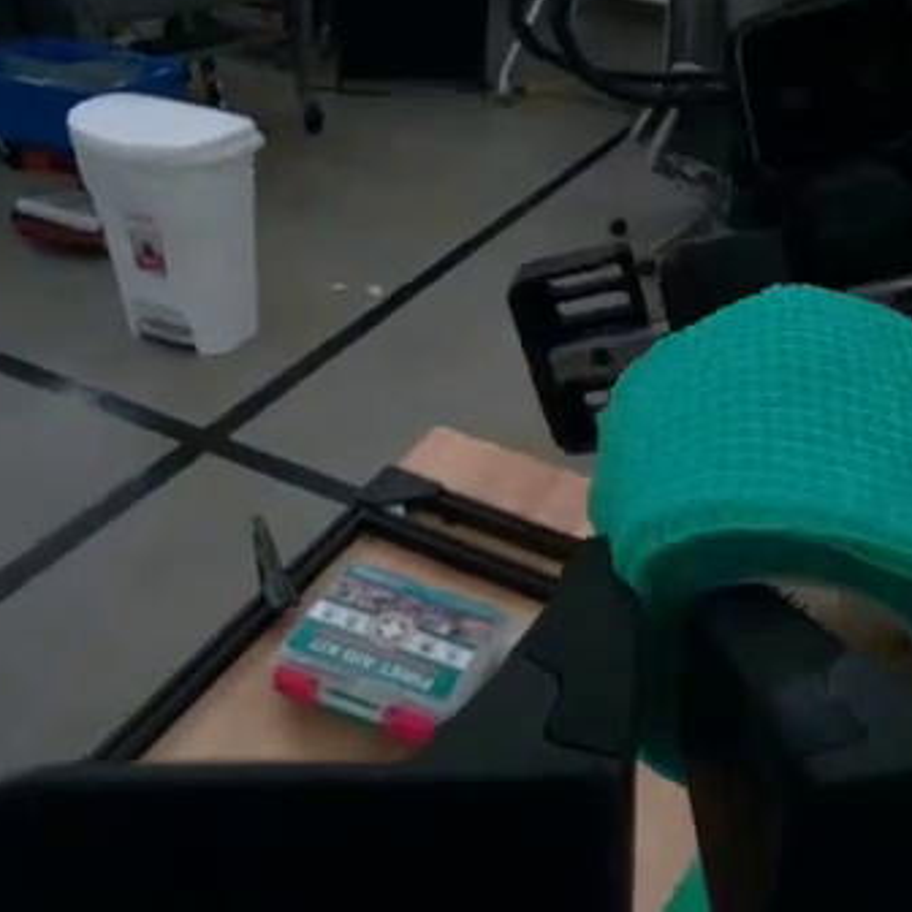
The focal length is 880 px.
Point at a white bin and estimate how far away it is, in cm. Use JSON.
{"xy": [164, 150], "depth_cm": 204.8}
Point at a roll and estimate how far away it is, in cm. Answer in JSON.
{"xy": [796, 468], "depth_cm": 9.3}
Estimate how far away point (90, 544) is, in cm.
178.6
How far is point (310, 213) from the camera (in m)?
3.25
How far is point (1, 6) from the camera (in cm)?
302.9
